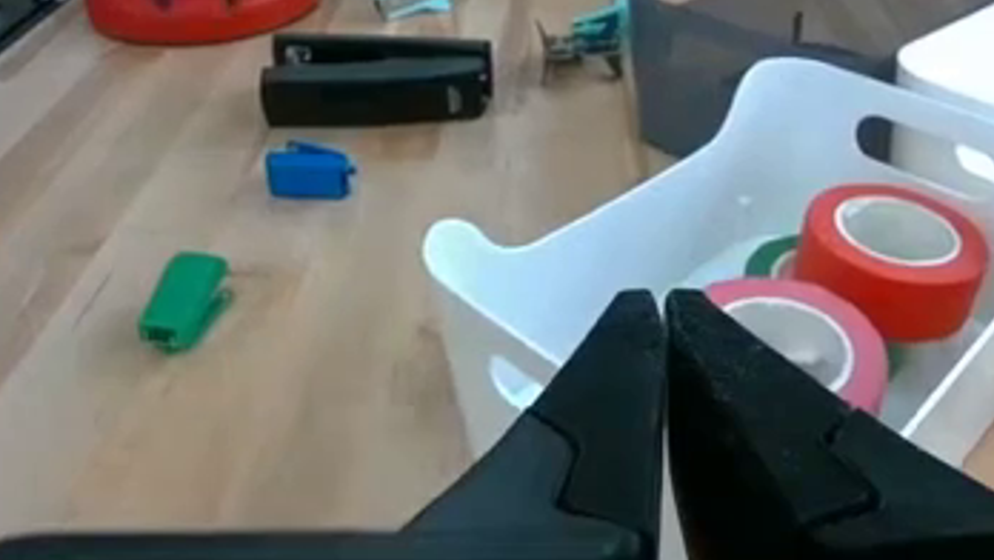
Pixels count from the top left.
Measure longest side of the black stapler near column 375, row 81. Answer in centimeters. Digits only.
11.7
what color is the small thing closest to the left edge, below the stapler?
green
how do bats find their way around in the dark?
most bats use echolocation, making sounds and listening for the echoes.
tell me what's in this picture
a black gripper is over a table with a white bin holding rolls of tape, a black stapler, and small blue and green items nearby.
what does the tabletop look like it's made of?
light wood
